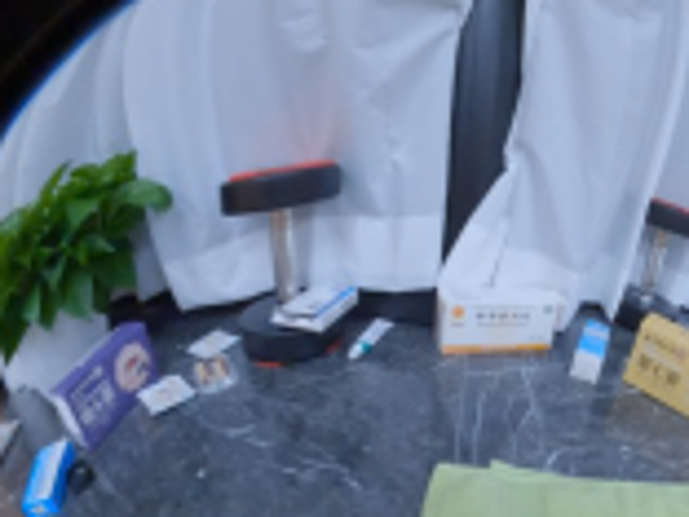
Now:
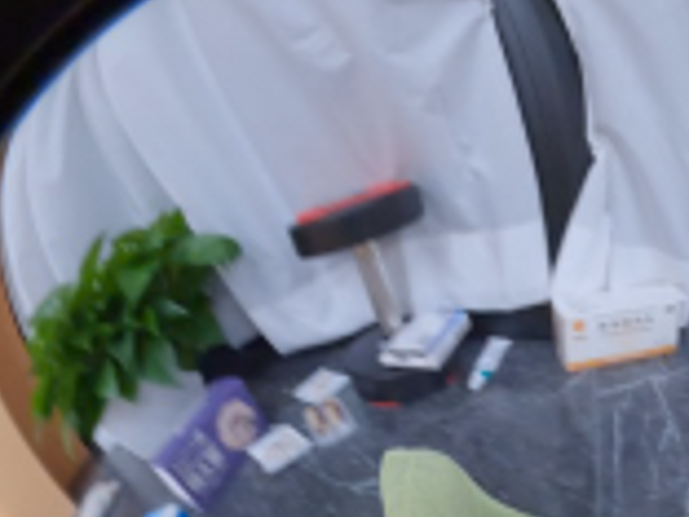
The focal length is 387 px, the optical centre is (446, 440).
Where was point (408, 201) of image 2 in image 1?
[329, 178]
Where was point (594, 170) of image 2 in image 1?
[502, 178]
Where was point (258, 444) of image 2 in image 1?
[147, 389]
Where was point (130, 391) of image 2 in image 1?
[48, 318]
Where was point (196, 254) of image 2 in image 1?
[135, 196]
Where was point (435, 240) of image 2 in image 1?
[343, 220]
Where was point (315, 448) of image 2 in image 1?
[198, 396]
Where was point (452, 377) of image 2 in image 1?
[334, 348]
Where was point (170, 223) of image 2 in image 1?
[121, 164]
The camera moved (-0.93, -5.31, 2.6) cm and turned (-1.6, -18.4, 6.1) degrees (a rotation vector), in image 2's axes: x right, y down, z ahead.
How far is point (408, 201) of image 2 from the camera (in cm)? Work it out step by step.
In image 1: (329, 178)
Lens distortion: too large to triangulate
Depth by eye ≈ 36.3 cm
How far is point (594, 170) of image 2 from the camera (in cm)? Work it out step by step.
In image 1: (502, 178)
Lens distortion: too large to triangulate
Depth by eye ≈ 35.2 cm
